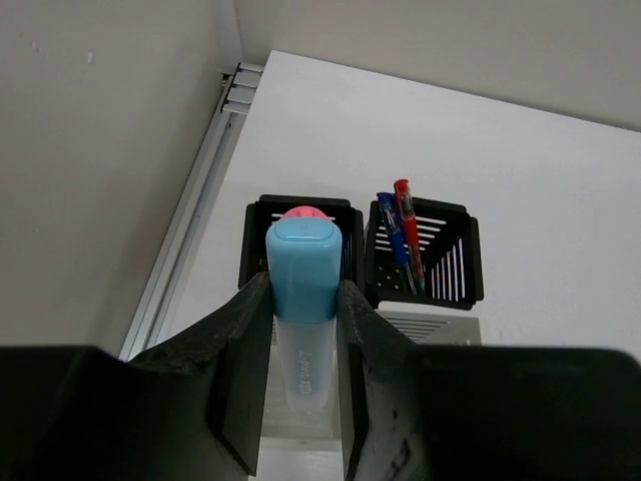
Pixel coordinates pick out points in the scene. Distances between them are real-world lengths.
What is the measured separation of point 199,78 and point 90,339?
30.2 centimetres

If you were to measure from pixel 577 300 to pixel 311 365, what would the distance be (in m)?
0.359

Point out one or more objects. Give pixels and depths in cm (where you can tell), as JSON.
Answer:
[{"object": "blue pen", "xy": [396, 233], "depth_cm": 30.9}, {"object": "pink-capped marker", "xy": [298, 212]}, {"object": "metal rail", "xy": [195, 214], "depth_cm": 42.3}, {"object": "stubby light-blue marker", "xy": [302, 291], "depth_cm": 13.1}]

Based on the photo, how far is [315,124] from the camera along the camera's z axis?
0.465 meters

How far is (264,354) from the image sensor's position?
12.0cm

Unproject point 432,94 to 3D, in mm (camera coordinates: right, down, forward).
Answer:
(144, -193, 506)

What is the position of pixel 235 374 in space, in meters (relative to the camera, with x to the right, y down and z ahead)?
(-0.018, 0.027, 0.081)

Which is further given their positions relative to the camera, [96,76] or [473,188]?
[473,188]

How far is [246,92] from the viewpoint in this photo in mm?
495

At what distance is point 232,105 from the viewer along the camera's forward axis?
0.489m

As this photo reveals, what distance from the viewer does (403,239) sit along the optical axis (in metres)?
0.317

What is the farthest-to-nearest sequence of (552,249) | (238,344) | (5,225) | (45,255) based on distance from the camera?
1. (552,249)
2. (45,255)
3. (5,225)
4. (238,344)

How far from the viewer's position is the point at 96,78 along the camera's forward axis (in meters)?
0.267

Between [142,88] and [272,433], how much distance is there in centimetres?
30.5

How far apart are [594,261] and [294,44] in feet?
1.430

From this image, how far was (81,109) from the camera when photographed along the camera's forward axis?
0.257m

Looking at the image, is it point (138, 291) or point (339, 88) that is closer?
point (138, 291)

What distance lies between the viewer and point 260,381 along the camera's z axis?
0.376ft
